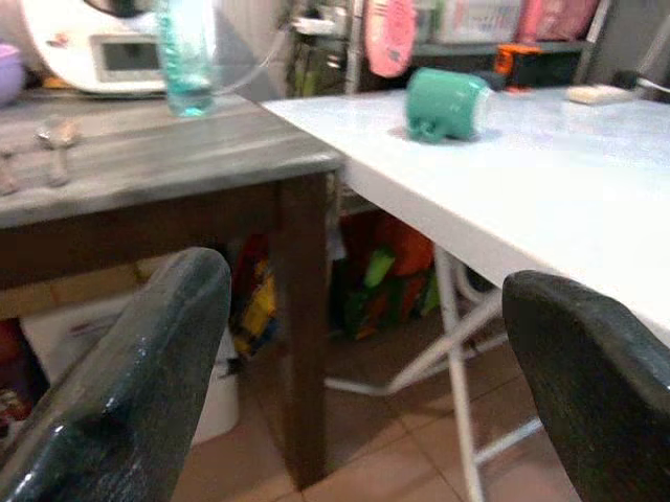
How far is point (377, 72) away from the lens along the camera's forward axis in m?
0.79

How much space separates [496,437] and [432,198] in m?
0.79

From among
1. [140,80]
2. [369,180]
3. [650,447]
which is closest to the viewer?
[650,447]

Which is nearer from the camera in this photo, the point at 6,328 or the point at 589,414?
the point at 589,414

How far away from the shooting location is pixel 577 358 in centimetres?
7.2

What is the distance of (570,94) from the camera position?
0.83 metres

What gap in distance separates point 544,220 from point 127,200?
375mm

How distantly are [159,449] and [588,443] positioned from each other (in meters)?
0.07

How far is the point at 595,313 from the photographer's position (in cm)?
7.1

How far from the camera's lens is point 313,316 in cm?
63.4

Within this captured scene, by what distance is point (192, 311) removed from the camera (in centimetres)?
7.5

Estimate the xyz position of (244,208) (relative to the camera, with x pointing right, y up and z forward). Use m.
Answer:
(-0.106, 0.044, 0.480)

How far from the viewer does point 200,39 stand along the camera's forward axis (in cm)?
60.5

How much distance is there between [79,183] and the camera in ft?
1.32

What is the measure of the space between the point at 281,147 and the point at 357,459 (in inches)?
28.00

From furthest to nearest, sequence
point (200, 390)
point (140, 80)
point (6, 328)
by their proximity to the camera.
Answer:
point (6, 328), point (140, 80), point (200, 390)

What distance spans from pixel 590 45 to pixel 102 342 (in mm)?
1373

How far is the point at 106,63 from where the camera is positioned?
69.5 cm

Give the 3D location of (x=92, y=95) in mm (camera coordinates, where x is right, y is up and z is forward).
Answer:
(-412, 254, 708)

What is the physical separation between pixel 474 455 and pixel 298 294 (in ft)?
1.54

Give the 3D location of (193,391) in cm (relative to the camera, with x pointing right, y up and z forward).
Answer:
(-2.7, -2.7, 7.8)

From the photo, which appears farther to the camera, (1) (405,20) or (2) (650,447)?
(1) (405,20)

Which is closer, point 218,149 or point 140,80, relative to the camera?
point 218,149
